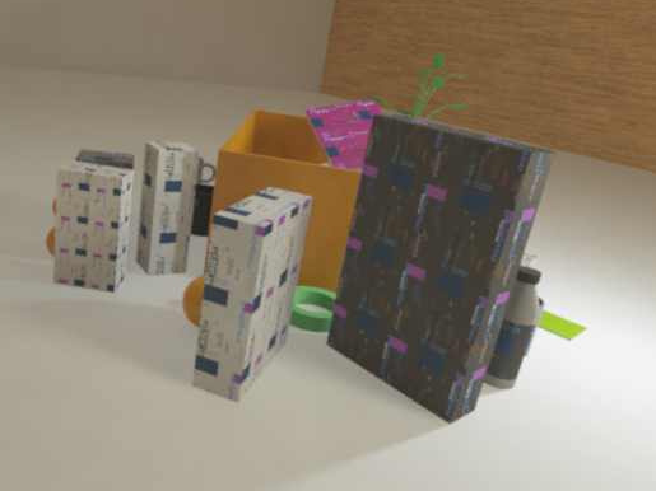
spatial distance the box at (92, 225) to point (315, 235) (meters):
0.342
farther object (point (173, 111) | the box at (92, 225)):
point (173, 111)
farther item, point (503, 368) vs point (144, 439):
point (503, 368)
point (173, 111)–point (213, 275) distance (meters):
2.296
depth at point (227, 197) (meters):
0.906
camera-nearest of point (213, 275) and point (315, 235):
point (213, 275)
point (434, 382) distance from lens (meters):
0.711
